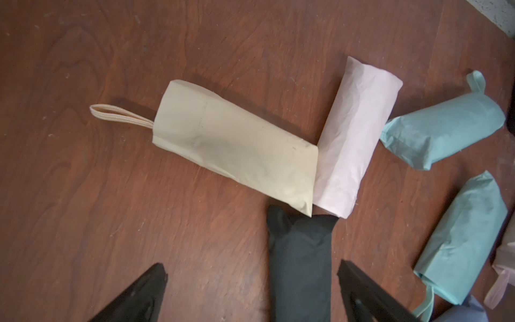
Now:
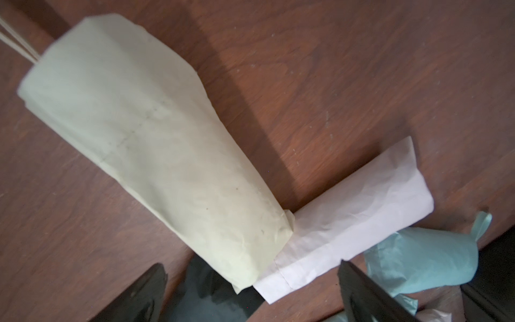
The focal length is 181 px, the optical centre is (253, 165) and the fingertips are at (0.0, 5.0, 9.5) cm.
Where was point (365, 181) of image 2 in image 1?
[341, 94]
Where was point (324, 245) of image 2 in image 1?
[344, 143]
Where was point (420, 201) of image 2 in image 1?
[382, 77]
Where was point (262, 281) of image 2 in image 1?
[322, 199]
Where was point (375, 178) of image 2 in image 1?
[345, 87]
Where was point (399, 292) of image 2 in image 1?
[436, 157]
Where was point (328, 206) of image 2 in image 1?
[331, 123]
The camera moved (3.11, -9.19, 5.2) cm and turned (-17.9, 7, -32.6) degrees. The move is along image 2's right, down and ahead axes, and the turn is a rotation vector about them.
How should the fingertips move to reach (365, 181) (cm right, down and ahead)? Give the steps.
In image 1: (341, 94)
Lens distortion: small
With the camera's turn undone = (341, 94) rotated by (17.9, -7, 32.6) degrees = (367, 90)
Parallax in y = 90 - 181 = -91 px
Pixels from centre = 90 - 165 = -75 px
Depth = (focal length * move down - pixels from centre * move ahead) / parallax = (181 * (-9.19) - (-75) * 5.2) / (-91) = (-1663.39 - (-390)) / (-91) = -1273.39 / (-91) = 14.0 cm
Right of the camera = (x - centre x) * depth / focal length = (365 - 253) * 14.0 / 181 = 8.7 cm
Down from the camera = (y - centre y) * depth / focal length = (181 - 165) * 14.0 / 181 = 1.2 cm
Offset = (right, down, depth) - fingertips = (8.7, 1.2, 14.0) - (0.0, 5.0, 9.5) = (8.7, -3.8, 4.5) cm
Between the fingers? no
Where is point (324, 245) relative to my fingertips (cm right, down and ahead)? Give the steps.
In image 1: (344, 143)
Lens distortion: small
With the camera's turn undone = (344, 143) rotated by (17.9, -7, 32.6) degrees = (335, 136)
Parallax in y = 136 - 245 = -109 px
Pixels from centre = 136 - 165 = -29 px
Depth = (focal length * move down - pixels from centre * move ahead) / parallax = (181 * (-9.19) - (-29) * 5.2) / (-109) = (-1663.39 - (-150.8)) / (-109) = -1512.59 / (-109) = 13.9 cm
Right of the camera ≈ 5.5 cm
Down from the camera ≈ 5.7 cm
Offset = (right, down, depth) - fingertips = (5.5, 5.7, 13.9) - (0.0, 5.0, 9.5) = (5.5, 0.7, 4.4) cm
Between the fingers? no
